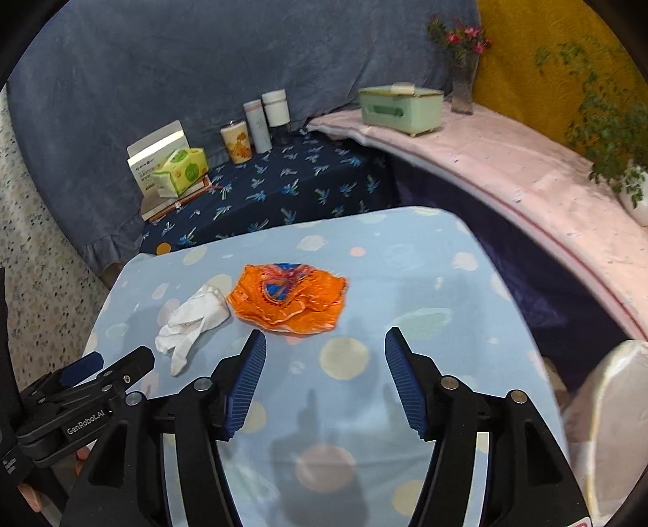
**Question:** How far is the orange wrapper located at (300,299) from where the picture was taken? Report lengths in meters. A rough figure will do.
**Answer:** roughly 0.25 m

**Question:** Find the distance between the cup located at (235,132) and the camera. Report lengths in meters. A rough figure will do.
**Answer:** roughly 0.67 m

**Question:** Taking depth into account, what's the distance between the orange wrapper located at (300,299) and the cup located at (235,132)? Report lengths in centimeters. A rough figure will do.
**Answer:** roughly 68 cm

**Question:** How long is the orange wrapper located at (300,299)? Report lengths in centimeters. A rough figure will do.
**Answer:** roughly 13 cm

